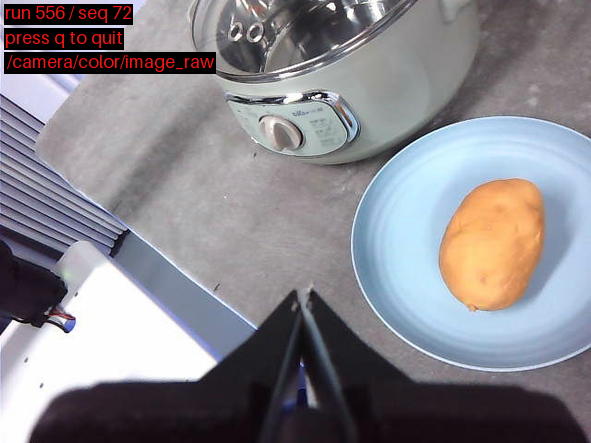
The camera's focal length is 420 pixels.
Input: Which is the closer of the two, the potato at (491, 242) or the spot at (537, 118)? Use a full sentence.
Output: When the potato at (491, 242) and the spot at (537, 118) are compared by distance to the camera, the closer is the potato at (491, 242).
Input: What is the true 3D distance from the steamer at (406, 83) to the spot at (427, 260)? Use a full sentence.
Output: distance from the steamer at (406, 83) to the spot at (427, 260) is roughly 14.0cm
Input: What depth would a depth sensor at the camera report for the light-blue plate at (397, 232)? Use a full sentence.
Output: The camera sees the light-blue plate at (397, 232) at a depth of 35.4cm.
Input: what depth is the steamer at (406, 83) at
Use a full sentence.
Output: By my estimate, the steamer at (406, 83) is 32.2cm from the camera.
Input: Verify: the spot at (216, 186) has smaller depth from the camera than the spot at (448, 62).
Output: no
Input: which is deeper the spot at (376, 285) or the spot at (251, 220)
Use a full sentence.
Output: Of the spot at (376, 285) and the spot at (251, 220), the one with the larger depth is the spot at (251, 220).
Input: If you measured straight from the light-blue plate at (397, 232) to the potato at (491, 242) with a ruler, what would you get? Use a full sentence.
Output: The Euclidean distance from the light-blue plate at (397, 232) to the potato at (491, 242) measures 9.7cm.
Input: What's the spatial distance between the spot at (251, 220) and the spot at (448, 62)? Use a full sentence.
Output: As the crow flies, the spot at (251, 220) to the spot at (448, 62) is 23.5cm.
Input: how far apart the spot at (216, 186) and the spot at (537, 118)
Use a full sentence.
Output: As the crow flies, the spot at (216, 186) to the spot at (537, 118) is 32.7cm.
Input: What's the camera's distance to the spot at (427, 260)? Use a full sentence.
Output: The spot at (427, 260) lies at roughly 33.3cm from the camera.
